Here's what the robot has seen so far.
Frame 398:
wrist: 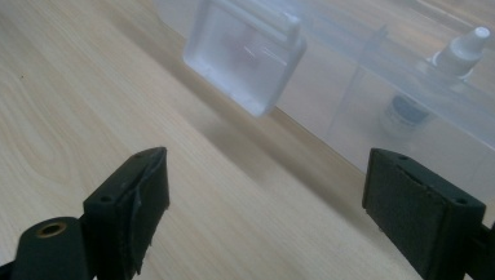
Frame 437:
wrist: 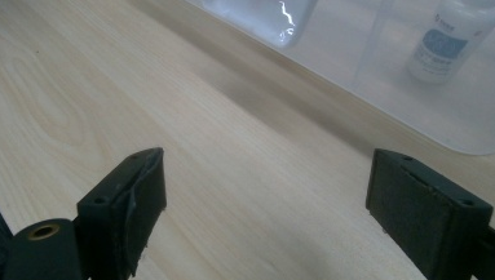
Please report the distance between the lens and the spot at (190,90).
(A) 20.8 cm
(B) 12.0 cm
A
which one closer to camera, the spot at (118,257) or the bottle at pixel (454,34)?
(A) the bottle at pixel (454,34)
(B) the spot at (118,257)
B
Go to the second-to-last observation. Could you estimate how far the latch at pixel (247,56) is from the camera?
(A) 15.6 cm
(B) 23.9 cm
A
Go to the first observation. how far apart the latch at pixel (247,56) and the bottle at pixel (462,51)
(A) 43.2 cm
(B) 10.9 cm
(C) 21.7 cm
B
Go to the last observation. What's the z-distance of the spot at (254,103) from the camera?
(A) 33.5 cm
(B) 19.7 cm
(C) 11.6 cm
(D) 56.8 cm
B
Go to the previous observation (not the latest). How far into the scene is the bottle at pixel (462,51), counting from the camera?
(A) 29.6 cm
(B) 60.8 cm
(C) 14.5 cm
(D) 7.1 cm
C
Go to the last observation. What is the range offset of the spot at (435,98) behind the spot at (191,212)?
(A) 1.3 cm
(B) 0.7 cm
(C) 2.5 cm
C
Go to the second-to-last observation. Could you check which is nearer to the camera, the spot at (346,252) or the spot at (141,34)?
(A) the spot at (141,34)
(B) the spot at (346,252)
B
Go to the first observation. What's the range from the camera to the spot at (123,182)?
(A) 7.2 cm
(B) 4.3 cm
A
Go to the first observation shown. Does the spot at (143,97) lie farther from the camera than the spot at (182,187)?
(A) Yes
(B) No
A
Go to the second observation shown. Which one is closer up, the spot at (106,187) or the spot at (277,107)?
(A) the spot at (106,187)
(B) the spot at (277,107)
A
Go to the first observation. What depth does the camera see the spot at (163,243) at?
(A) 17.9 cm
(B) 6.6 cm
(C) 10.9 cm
A
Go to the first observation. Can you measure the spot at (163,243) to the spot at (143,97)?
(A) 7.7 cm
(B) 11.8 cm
B
